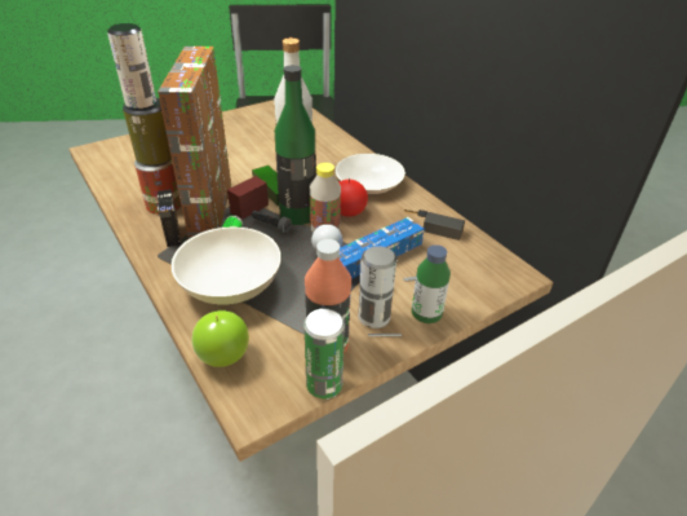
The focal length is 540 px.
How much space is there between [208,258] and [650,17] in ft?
2.654

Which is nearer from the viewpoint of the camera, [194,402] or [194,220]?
[194,220]

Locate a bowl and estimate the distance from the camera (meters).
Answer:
(226, 264), 0.980 meters

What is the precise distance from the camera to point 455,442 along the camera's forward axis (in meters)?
0.432

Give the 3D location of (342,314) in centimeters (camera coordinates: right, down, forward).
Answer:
(-0.1, 8.1, 77.5)

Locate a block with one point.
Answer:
[248,197]

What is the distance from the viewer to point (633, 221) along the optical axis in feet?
8.492

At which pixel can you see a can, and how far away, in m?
(147, 135), 0.993 m

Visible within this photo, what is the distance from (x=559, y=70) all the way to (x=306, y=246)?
1.843 feet

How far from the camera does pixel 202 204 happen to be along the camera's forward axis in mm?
982

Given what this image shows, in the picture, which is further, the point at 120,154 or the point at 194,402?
the point at 194,402

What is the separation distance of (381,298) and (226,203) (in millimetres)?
464

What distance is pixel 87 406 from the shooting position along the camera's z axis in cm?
173.6

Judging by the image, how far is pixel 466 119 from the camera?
1219mm

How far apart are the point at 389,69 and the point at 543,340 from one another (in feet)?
3.676

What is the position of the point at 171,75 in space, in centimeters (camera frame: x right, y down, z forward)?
(-28.3, -29.8, 89.4)

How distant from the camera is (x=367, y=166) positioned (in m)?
1.244

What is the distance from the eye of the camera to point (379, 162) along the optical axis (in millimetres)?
1242

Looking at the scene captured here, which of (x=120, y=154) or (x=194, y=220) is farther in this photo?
(x=120, y=154)

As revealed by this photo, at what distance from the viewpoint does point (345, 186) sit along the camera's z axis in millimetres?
1071
